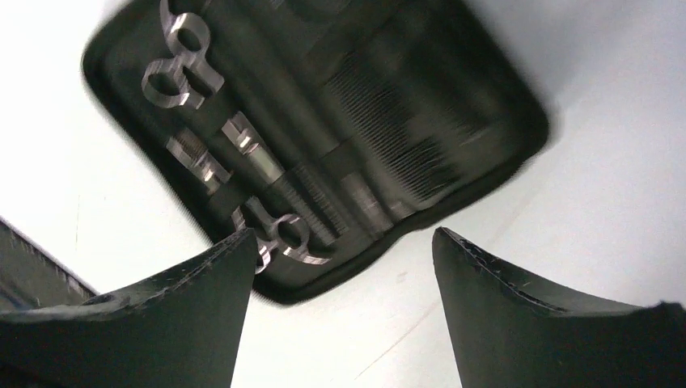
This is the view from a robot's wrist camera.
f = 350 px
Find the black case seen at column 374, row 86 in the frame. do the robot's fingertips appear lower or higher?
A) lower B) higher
A) lower

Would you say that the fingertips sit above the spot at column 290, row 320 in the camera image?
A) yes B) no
A) yes

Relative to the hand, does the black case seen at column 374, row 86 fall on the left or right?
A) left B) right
B) right

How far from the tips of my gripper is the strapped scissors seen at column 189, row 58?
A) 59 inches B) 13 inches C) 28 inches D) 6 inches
D) 6 inches

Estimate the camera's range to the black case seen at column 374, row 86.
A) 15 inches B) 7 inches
B) 7 inches

